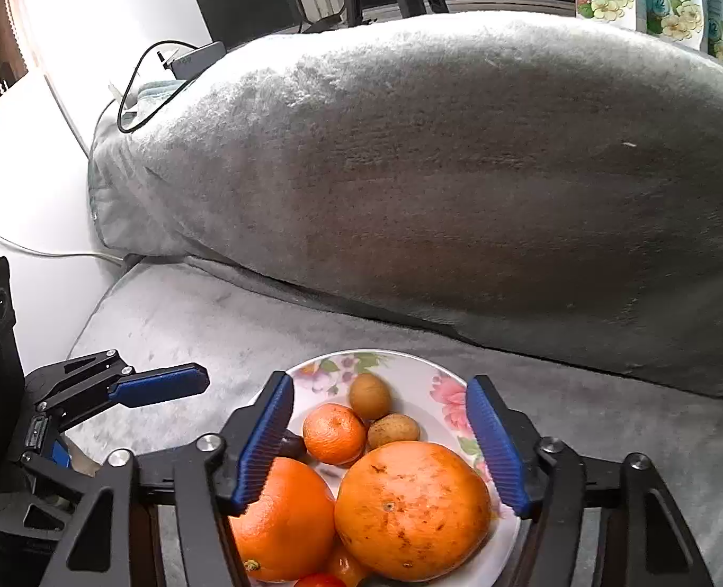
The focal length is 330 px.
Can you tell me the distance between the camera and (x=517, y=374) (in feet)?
0.63

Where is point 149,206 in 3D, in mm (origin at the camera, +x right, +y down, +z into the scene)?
(-257, -104, 324)

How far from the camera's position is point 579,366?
182mm

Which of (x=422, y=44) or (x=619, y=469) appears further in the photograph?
(x=422, y=44)

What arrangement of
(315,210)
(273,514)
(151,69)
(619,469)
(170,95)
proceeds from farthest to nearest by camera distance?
(151,69) → (170,95) → (315,210) → (273,514) → (619,469)

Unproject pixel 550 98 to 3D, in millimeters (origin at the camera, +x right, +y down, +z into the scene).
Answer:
(64, -67, 83)

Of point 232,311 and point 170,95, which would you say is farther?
point 232,311

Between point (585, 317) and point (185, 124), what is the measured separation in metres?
0.27

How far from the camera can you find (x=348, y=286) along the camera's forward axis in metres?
0.22

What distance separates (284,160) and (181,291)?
274 millimetres

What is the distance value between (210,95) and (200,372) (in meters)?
0.16

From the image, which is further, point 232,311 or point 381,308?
point 232,311

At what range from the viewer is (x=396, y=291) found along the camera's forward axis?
20.4 centimetres

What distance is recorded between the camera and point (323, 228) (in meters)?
0.18

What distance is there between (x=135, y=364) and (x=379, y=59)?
36.9 cm

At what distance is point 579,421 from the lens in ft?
0.52

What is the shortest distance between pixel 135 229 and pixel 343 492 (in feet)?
1.39

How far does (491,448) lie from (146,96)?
0.35 meters

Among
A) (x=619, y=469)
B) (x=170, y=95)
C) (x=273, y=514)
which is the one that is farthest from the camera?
(x=170, y=95)

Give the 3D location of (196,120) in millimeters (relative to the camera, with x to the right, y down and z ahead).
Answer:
(-105, -108, 165)

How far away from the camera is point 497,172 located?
0.373ft

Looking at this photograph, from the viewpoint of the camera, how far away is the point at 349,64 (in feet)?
0.36

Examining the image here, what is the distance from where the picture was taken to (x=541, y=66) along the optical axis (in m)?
0.08
